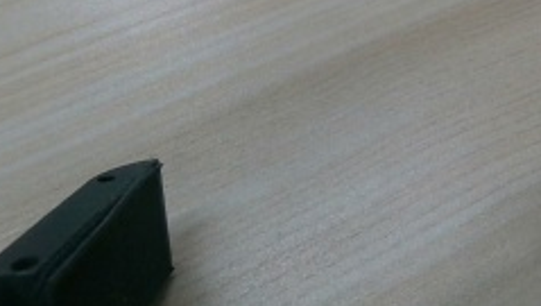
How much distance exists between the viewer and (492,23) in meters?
0.127

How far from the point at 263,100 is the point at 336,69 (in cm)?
2.1

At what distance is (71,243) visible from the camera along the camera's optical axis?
0.219ft

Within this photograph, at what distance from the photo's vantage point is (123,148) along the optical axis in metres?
0.121

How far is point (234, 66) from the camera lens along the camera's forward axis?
12.9 centimetres

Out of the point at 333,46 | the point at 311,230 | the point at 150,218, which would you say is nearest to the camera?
the point at 150,218

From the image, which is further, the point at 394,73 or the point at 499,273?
the point at 394,73

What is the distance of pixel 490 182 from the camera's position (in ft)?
0.350

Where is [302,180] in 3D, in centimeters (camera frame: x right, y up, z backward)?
(0.8, -0.6, -11.2)

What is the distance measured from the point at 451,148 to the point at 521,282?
0.110 ft

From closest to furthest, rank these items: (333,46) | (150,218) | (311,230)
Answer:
(150,218), (311,230), (333,46)

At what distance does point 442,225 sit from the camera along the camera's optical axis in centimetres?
10.3

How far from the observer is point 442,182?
4.25 inches

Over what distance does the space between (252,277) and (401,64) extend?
0.065 metres

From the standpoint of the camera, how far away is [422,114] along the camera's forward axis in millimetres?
117

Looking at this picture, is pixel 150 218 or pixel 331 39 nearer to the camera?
pixel 150 218

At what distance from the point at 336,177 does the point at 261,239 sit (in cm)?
2.2

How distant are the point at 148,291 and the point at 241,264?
0.080 feet

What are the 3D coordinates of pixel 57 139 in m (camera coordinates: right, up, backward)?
(-0.050, 0.003, -0.124)

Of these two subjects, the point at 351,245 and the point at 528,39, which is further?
the point at 528,39

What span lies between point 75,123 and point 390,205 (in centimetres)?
7.8

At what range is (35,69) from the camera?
135mm

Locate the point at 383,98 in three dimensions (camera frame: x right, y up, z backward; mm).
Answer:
(28, 14, -120)
